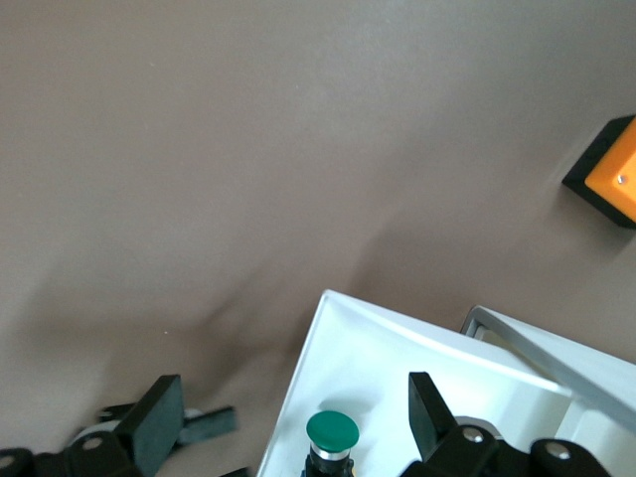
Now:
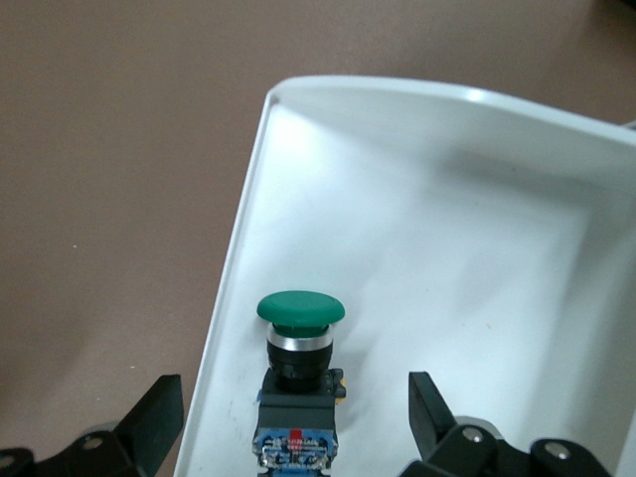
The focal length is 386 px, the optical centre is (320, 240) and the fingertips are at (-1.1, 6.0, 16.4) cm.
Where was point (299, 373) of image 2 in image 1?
[329, 471]
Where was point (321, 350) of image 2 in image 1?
[342, 459]
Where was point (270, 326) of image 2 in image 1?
[312, 442]
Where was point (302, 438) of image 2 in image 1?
out of view
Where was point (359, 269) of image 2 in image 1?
[369, 402]
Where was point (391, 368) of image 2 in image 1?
[383, 459]
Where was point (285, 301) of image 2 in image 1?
[324, 425]
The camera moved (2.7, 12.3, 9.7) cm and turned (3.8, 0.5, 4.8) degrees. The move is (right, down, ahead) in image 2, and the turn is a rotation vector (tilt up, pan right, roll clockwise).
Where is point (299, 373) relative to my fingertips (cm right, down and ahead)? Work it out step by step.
In image 1: (329, 471)
Lens distortion: small
Without the rotation = (329, 471) rotated by (-3.8, -0.5, -4.8) degrees = (347, 506)
Shift in y = 506 - 373 = 133 px
Pixels from centre = 506 - 240 = 266 px
Depth = (focal length · move down - pixels from centre · move ahead) / shift = (386 · 12.3 - 266 · 9.7) / 133 = (4747.8 - 2580.2) / 133 = 2167.6 / 133 = 16.3 cm
Right of the camera = (x - centre x) · depth / focal length = (299 - 320) · 16.3 / 386 = -0.9 cm
Down from the camera = (y - centre y) · depth / focal length = (373 - 240) · 16.3 / 386 = 5.6 cm
Offset = (right, down, depth) - fingertips = (-0.9, 5.6, 16.3) - (-1.1, 6.0, 16.4) = (0.2, -0.4, -0.1) cm
Would the fingertips close on that exact spot? yes
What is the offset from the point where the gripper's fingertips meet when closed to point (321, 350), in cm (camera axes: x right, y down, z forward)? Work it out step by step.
In image 1: (342, 459)
Lens distortion: small
Without the rotation = (342, 459) rotated by (-3.8, -0.5, -4.8) degrees = (360, 491)
Shift in y = 491 - 350 = 141 px
Pixels from centre = 491 - 240 = 251 px
Depth = (focal length · move down - pixels from centre · move ahead) / shift = (386 · 12.3 - 251 · 9.7) / 141 = (4747.8 - 2434.7) / 141 = 2313.1 / 141 = 16.4 cm
Right of the camera = (x - centre x) · depth / focal length = (321 - 320) · 16.4 / 386 = 0.0 cm
Down from the camera = (y - centre y) · depth / focal length = (350 - 240) · 16.4 / 386 = 4.7 cm
Offset = (right, down, depth) - fingertips = (0.0, 4.7, 16.4) - (-1.1, 6.0, 16.4) = (1.1, -1.3, 0.0) cm
Would the fingertips close on that exact spot? maybe
